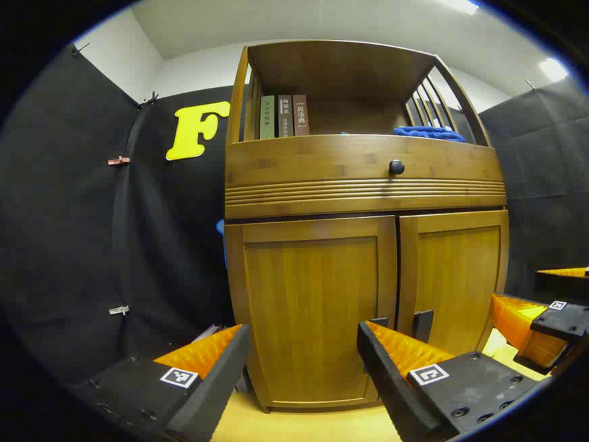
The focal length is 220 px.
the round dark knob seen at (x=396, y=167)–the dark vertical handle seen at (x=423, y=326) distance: 30.5 centimeters
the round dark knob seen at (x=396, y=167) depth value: 31.0 centimeters
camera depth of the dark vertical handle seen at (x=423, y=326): 27.7 centimeters
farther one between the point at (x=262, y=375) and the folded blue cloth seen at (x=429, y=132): the folded blue cloth seen at (x=429, y=132)
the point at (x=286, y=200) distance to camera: 34.1 centimeters
